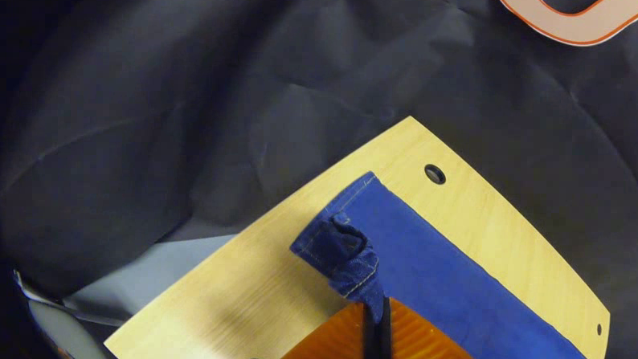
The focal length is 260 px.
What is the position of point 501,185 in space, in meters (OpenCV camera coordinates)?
(0.478, 0.015, 0.554)

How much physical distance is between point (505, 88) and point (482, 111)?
94 millimetres

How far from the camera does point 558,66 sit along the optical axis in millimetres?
270

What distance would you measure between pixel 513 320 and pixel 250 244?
479 millimetres

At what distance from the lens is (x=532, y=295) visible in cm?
35.9

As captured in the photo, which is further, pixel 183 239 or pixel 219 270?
pixel 183 239

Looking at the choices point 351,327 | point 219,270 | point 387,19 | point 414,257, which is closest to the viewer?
point 351,327

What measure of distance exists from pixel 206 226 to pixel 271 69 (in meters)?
0.73

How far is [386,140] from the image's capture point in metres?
0.54

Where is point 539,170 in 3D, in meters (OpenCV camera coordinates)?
(0.501, -0.031, 0.432)

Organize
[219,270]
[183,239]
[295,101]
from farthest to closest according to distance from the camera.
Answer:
[183,239], [295,101], [219,270]

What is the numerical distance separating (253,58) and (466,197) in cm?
63.4

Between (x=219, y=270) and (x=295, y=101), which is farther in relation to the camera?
(x=295, y=101)

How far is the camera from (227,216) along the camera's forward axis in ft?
3.24

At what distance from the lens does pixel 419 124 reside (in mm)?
651

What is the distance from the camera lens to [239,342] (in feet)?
0.70

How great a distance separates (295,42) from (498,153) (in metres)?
0.60

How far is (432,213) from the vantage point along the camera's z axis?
0.44 metres

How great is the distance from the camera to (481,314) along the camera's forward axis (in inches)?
11.99

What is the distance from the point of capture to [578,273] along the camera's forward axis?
45.4 centimetres

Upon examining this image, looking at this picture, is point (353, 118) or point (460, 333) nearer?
point (460, 333)

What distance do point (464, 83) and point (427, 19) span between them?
18.6cm

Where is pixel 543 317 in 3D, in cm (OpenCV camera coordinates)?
(47.4, 35.5, 32.2)
